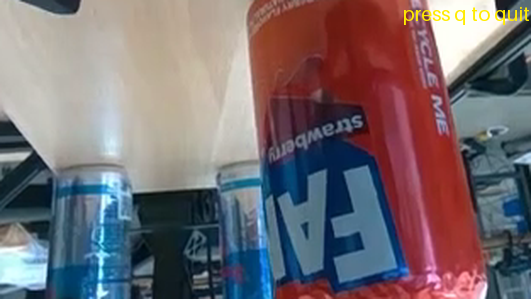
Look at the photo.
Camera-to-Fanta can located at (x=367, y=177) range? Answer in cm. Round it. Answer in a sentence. From the look of it, the Fanta can located at (x=367, y=177) is 15 cm from the camera.
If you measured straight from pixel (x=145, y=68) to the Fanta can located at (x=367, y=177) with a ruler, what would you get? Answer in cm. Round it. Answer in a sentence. The straight-line distance between pixel (x=145, y=68) and the Fanta can located at (x=367, y=177) is 14 cm.
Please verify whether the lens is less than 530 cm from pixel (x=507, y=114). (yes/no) yes
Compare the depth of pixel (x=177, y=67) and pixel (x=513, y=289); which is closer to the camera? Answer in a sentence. In the depth comparison of pixel (x=177, y=67) and pixel (x=513, y=289), the closer one is pixel (x=177, y=67).
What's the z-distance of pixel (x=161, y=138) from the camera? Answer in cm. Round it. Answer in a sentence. The range from the camera to pixel (x=161, y=138) is 36 cm.
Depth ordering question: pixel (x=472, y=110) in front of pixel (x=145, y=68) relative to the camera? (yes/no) no
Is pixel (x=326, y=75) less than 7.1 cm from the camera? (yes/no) no
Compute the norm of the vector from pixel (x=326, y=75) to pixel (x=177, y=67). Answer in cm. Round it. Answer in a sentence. A string stretched from pixel (x=326, y=75) to pixel (x=177, y=67) would measure 11 cm.
